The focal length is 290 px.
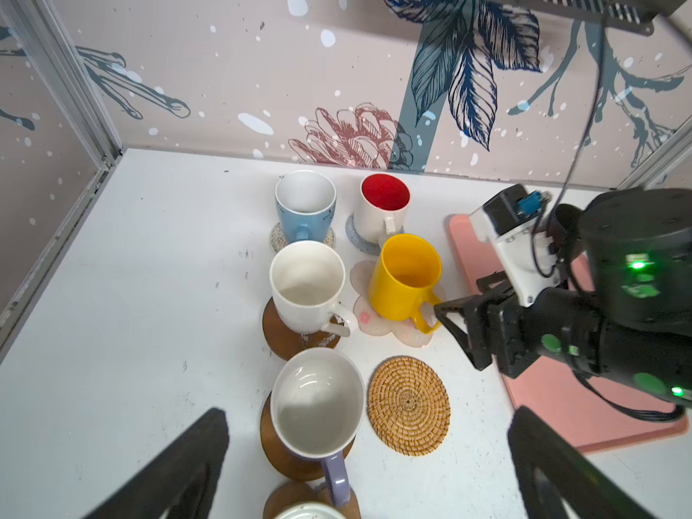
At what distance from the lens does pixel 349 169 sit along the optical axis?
608 mm

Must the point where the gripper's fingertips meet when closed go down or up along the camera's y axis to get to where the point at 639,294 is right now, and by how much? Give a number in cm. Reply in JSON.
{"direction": "up", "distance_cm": 3.1}

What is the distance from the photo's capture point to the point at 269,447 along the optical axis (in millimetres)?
324

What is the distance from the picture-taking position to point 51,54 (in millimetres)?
452

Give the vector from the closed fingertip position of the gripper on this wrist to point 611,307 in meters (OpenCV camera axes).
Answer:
(0.156, -0.022, 0.071)

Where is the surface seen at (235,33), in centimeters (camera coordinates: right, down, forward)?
(-17.0, -33.0, 46.1)

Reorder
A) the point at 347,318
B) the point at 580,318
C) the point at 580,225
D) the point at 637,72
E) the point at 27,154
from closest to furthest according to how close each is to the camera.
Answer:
1. the point at 580,225
2. the point at 580,318
3. the point at 347,318
4. the point at 27,154
5. the point at 637,72

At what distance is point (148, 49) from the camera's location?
1.555 ft

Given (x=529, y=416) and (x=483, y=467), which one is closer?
(x=529, y=416)

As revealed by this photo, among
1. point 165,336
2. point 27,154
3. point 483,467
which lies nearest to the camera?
point 483,467

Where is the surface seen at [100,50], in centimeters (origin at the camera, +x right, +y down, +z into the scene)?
(-37.6, -30.2, 47.2)

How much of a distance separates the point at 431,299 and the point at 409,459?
0.174 m

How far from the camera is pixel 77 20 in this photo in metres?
0.442

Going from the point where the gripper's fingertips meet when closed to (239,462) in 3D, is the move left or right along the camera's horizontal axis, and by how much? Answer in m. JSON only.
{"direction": "left", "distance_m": 0.116}

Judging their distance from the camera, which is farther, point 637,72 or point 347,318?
point 637,72

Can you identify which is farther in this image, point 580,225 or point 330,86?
point 330,86

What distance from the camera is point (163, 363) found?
0.366 m

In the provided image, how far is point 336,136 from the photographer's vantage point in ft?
1.963

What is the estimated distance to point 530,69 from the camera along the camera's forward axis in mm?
516

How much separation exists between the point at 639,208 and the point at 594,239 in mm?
32

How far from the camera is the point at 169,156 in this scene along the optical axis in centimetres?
56.0

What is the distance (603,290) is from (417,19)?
47.9cm

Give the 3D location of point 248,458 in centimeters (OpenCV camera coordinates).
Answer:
(-10.2, 19.8, 32.4)

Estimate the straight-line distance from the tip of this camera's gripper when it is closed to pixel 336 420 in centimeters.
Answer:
23.4

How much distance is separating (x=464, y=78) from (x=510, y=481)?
1.946 ft

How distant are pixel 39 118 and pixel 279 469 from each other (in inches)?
22.59

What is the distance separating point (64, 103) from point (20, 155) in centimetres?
11.3
